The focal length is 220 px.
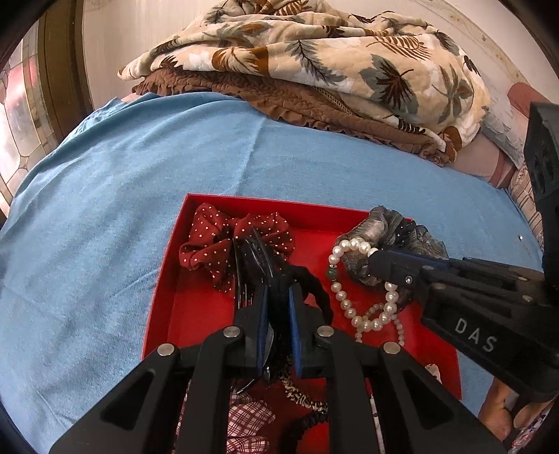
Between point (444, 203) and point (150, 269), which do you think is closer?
point (150, 269)

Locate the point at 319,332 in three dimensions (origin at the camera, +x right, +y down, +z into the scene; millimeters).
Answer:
(16, 38, 77)

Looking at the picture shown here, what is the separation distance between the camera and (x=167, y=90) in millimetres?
377

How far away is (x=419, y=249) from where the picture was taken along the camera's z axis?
150mm

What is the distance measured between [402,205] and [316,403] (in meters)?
0.274

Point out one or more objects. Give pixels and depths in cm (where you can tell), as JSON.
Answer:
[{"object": "red tray", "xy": [168, 300], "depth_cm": 13.6}, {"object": "red dotted scrunchie", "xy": [217, 241], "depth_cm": 15.3}, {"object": "plaid scrunchie", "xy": [248, 419]}, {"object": "black scrunchie", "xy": [314, 283], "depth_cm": 13.6}, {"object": "pearls", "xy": [353, 314], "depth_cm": 16.1}, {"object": "black hair clip", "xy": [252, 258], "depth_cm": 14.1}]

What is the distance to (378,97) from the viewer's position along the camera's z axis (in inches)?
12.21

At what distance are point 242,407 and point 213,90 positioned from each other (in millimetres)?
514

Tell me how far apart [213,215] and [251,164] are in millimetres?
133

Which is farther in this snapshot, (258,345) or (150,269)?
(150,269)

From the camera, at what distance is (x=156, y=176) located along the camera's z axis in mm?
236

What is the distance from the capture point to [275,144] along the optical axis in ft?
1.034

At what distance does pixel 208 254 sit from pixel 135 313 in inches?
3.36

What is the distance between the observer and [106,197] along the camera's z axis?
0.200 meters

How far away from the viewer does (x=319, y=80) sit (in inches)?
12.26

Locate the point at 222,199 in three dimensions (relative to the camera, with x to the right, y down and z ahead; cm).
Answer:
(-4.8, -3.1, 18.1)

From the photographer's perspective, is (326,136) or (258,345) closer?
(258,345)

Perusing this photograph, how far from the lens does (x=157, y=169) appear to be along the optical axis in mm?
243
